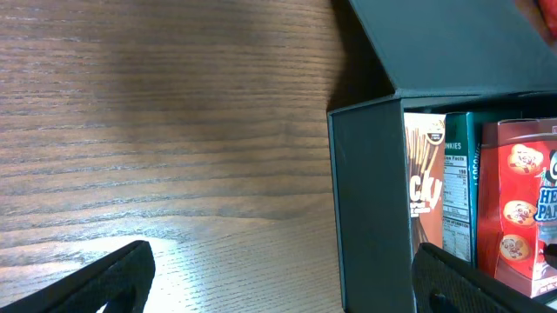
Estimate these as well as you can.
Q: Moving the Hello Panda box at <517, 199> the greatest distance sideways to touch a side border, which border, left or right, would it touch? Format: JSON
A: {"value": "left"}
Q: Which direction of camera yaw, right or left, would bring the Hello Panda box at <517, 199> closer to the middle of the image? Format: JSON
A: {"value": "right"}
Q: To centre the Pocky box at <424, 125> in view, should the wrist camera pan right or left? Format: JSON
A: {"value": "right"}
